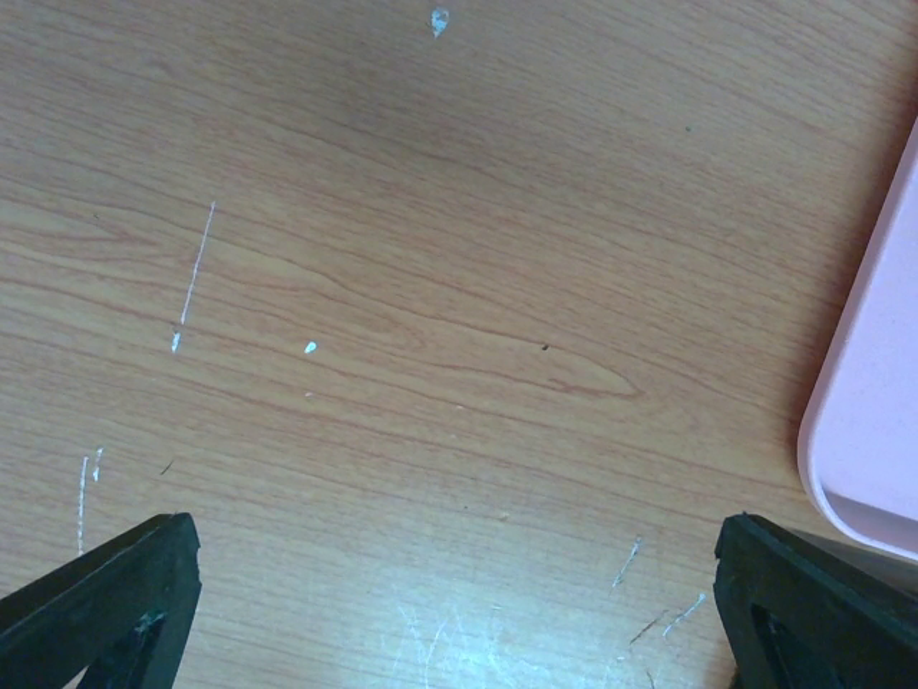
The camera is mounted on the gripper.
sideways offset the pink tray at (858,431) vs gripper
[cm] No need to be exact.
14 cm right or so.
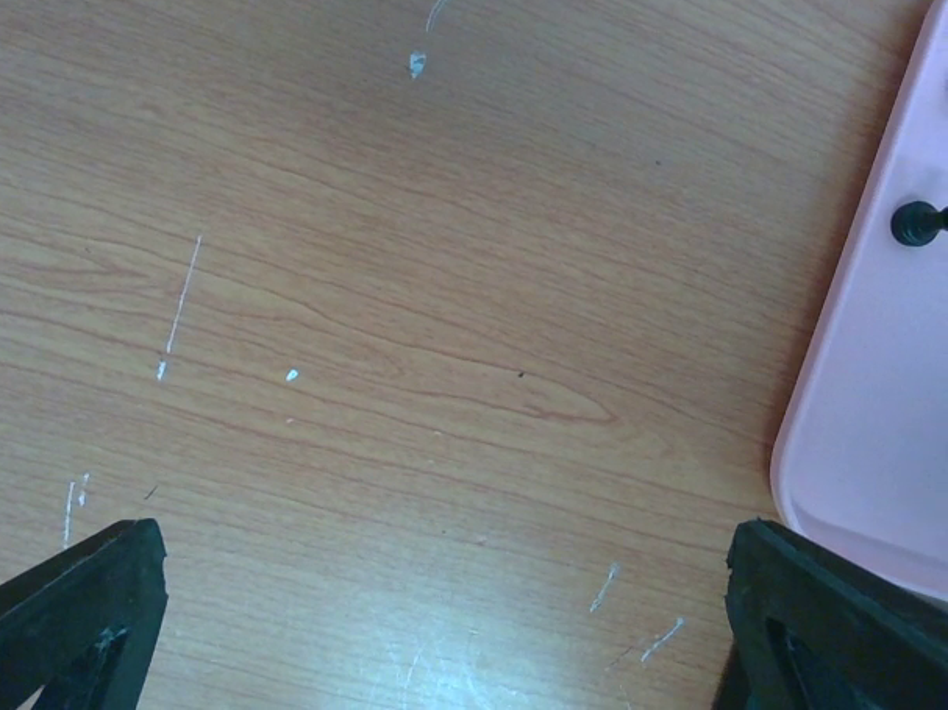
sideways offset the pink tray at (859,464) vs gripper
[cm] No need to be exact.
15 cm right or so.
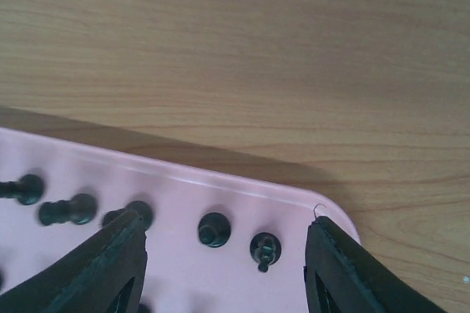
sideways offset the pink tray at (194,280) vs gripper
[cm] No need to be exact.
2 cm left or so.
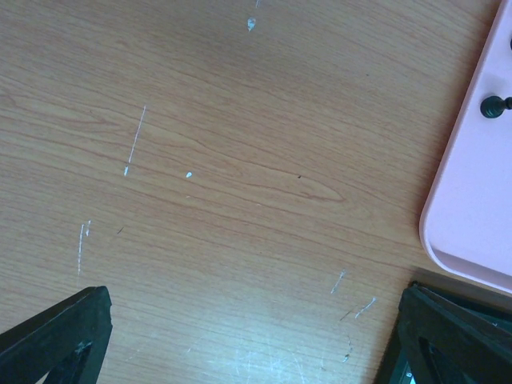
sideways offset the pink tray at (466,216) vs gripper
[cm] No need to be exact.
16 cm right or so.
